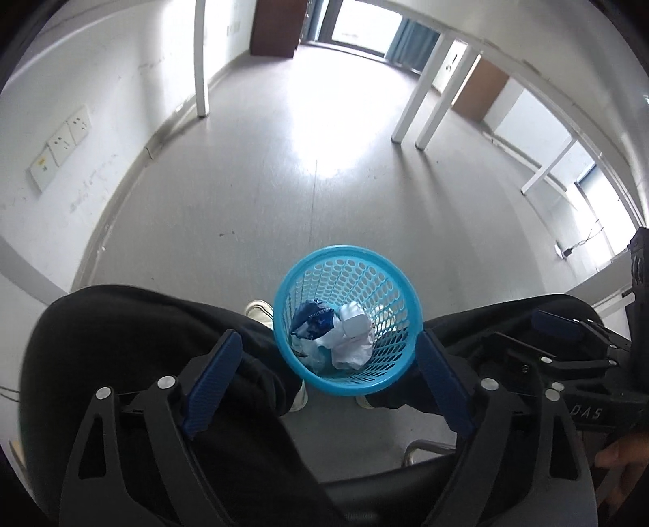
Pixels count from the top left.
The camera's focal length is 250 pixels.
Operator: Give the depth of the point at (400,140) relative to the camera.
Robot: 1.164 m, roughly.
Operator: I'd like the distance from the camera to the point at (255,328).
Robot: 0.371 m.
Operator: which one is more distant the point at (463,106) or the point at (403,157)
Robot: The point at (463,106) is further.
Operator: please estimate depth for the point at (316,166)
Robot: 0.942 m or so.
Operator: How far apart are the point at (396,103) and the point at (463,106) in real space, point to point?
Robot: Straight line: 0.959 m.
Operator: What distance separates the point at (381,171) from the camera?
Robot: Roughly 1.021 m.
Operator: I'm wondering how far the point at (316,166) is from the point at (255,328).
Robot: approx 0.764 m
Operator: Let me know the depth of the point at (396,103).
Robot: About 1.532 m from the camera.
